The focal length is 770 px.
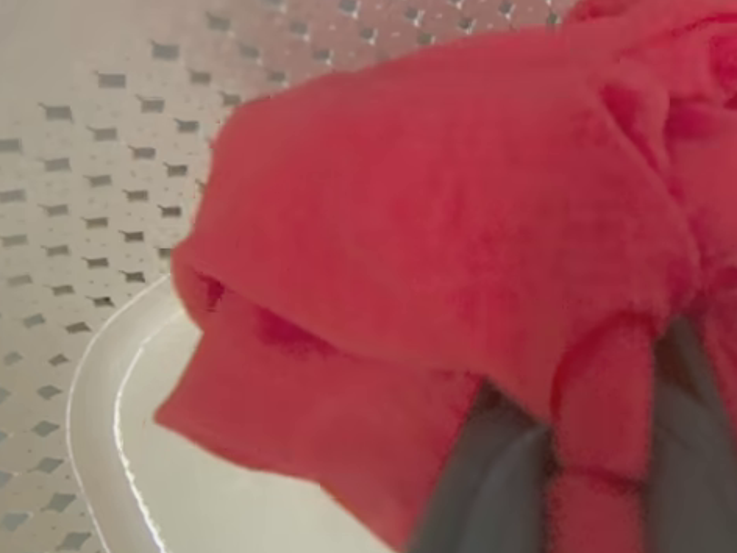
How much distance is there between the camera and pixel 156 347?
0.923 feet

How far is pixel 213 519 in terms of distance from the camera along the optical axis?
28.3 cm

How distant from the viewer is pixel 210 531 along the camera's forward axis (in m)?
0.28

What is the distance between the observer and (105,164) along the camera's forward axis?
217 mm

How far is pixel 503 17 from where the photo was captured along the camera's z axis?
0.672 ft
